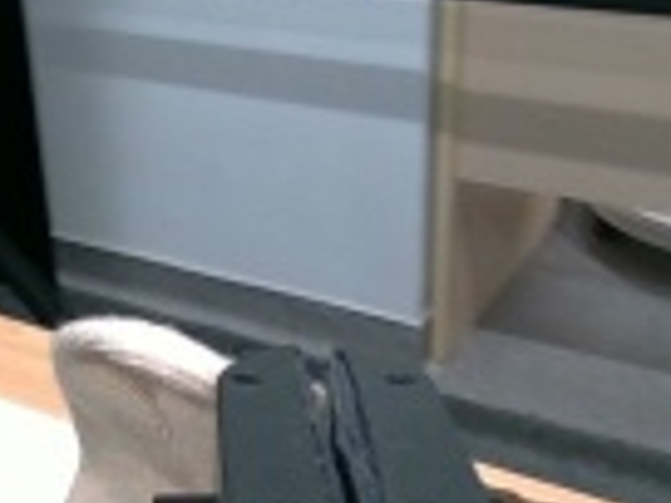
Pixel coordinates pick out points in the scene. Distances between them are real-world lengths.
Input: The spot at pixel (387, 495) and the spot at pixel (61, 298): distance?
Output: About 1.75 m.
Input: The spot at pixel (643, 61) and the spot at pixel (633, 288): distance?
Output: About 0.59 m.
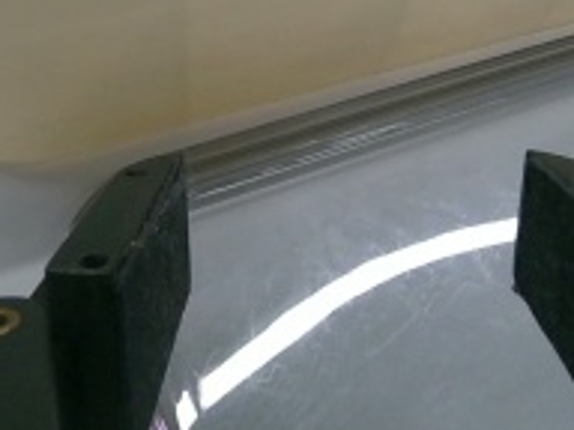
Input: The spot at pixel (333, 120) and the spot at pixel (572, 201): distance?
Output: About 0.10 m.
Input: The spot at pixel (204, 28) and the spot at pixel (91, 407): distance?
Output: About 0.09 m.
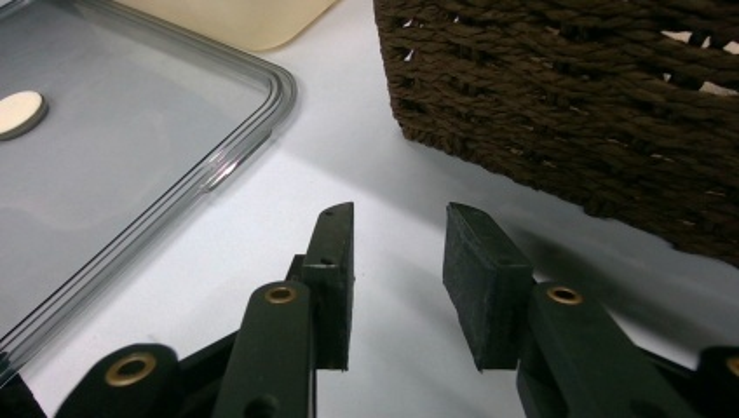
Input: The spot at pixel (300, 298) and the spot at pixel (105, 307): distance?
Output: About 0.12 m.
Input: The spot at pixel (91, 295) and the spot at pixel (539, 230): distance?
Output: About 0.17 m.
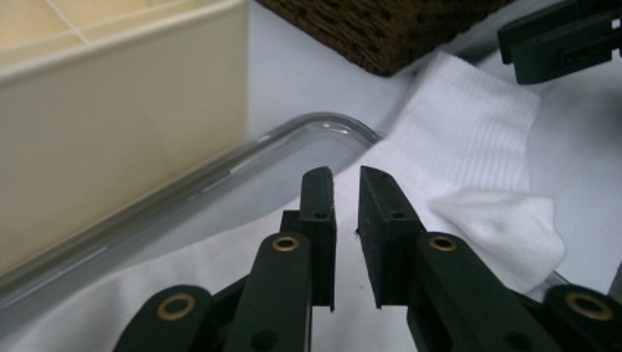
Input: The spot at pixel (115, 121) and the spot at pixel (402, 53): distance?
Output: About 0.18 m.
Input: The spot at pixel (395, 72) and the spot at pixel (251, 33): distance?
Output: About 0.11 m.
